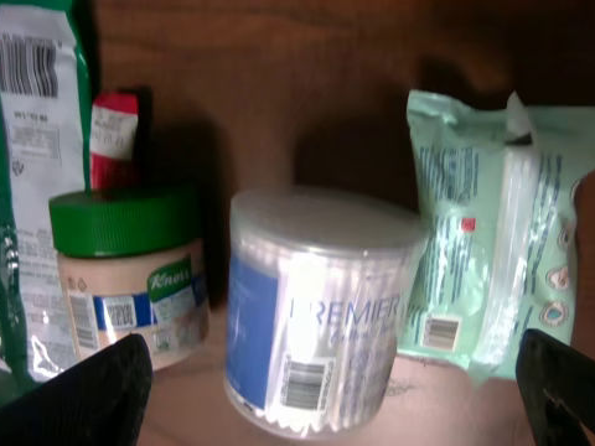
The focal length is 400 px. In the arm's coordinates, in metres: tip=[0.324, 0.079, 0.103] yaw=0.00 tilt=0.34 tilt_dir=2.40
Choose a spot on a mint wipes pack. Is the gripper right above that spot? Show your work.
Mint wipes pack: at (505, 160)
Going straight down, the gripper lands at: (358, 300)
Offset right in the image ≈ 0.047 m
Offset up in the image ≈ 0.046 m
Image right, in the arm's axes = (cos(yaw), sin(yaw)) = (cos(0.00), sin(0.00)) = (1.000, 0.000)
Image up, in the arm's axes = (-sin(yaw), cos(yaw)) = (0.000, 1.000)
Move = offset right · image right + offset up · image up = 0.047 · (1.000, 0.000) + 0.046 · (0.000, 1.000) = (0.047, 0.046) m
Target = tip + move = (0.324, 0.079) + (0.047, 0.046) = (0.371, 0.125) m
Distance to move = √(0.047² + 0.046²) = 0.066 m
Lined up (within 0.02 m)? 0.066 ≥ 0.02, so no
